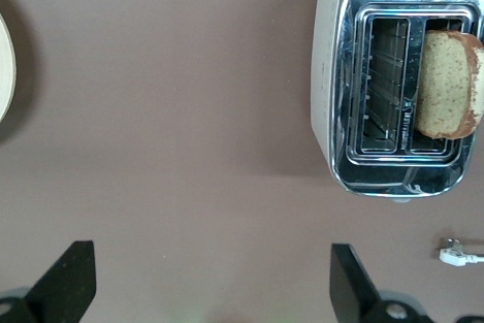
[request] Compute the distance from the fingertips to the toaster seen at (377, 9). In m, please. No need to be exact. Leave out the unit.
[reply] 0.30
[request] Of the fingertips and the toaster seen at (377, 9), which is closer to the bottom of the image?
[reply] The fingertips
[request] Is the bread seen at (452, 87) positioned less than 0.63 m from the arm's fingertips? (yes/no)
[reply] Yes
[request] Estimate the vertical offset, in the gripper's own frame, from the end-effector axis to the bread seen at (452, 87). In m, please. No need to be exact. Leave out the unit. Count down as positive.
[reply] -0.05
